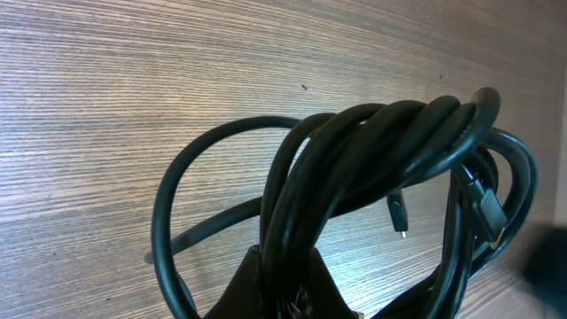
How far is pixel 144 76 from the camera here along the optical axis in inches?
7.81

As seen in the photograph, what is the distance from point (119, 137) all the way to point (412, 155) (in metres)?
0.187

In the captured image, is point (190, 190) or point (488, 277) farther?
point (488, 277)

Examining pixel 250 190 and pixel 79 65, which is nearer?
pixel 79 65

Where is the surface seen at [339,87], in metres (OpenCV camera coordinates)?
(0.056, -0.073, 0.287)

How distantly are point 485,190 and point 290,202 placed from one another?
0.069 m

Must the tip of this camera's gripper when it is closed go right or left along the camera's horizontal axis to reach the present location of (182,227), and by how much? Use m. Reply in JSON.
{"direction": "left", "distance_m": 0.077}

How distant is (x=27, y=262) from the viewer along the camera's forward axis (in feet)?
0.570

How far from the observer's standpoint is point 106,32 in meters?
0.185

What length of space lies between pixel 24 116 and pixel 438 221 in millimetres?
445

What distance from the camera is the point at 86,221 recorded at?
188mm

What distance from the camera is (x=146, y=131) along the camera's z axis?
0.202 meters

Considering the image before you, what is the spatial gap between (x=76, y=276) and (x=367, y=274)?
278mm

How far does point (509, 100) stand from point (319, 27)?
39.9cm

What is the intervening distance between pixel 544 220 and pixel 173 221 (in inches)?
28.90

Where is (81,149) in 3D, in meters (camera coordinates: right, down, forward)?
(-0.130, -0.007, 0.183)

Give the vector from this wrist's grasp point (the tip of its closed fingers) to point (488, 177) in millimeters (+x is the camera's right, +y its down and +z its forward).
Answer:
(70, -28, 1)

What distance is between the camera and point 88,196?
0.187 m

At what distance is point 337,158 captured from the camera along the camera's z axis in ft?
0.260

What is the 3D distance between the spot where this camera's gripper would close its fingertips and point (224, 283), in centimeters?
16.8

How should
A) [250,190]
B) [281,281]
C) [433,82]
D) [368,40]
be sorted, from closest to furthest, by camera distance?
[281,281], [250,190], [368,40], [433,82]

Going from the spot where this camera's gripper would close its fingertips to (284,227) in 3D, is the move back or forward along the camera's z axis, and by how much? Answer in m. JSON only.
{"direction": "back", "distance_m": 0.018}

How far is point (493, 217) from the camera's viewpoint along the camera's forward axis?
98 mm

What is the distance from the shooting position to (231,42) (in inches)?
8.96

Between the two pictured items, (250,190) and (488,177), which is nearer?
(488,177)

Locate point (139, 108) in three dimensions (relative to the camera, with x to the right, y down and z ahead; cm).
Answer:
(-10.0, -3.6, 19.8)

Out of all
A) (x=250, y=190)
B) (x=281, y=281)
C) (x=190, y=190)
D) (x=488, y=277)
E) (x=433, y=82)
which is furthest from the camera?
(x=488, y=277)
